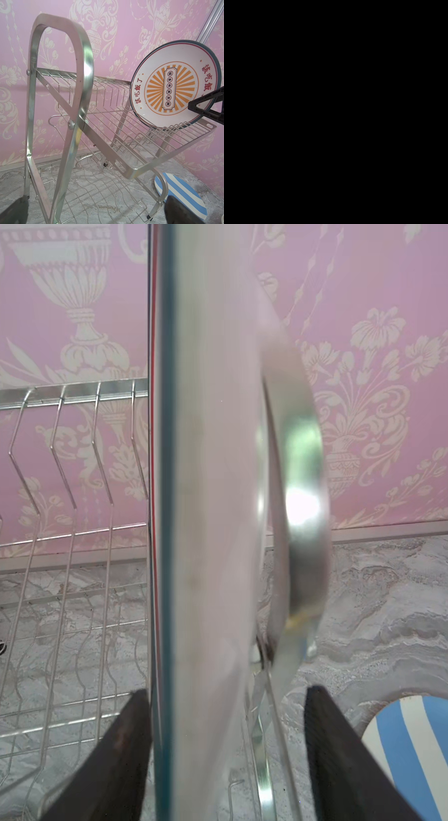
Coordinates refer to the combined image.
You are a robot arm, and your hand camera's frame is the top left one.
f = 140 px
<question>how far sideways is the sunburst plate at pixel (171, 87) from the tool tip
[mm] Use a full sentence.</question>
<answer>Centering the tool tip on the sunburst plate at pixel (171, 87) calls for a sideways translation of 186 mm to the right.</answer>
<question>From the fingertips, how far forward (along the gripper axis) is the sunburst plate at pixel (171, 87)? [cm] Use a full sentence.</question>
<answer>Measured along the approach axis, the fingertips are short of the sunburst plate at pixel (171, 87) by 28.8 cm.</answer>
